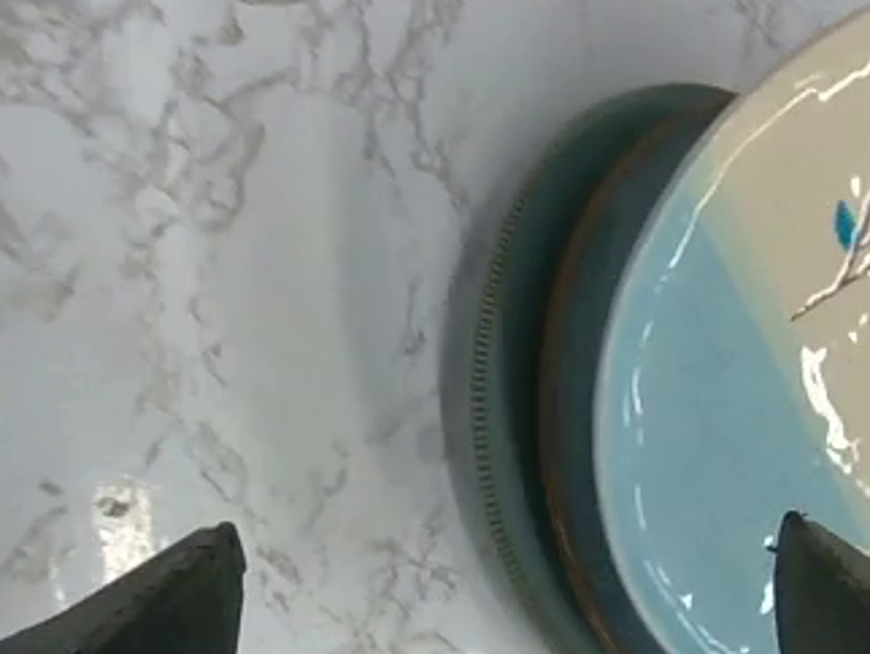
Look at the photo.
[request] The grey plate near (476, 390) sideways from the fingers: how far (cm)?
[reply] Maybe 1.0 centimeters to the left.
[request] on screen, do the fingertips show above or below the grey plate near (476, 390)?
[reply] In the image, the fingertips are below the grey plate near (476, 390).
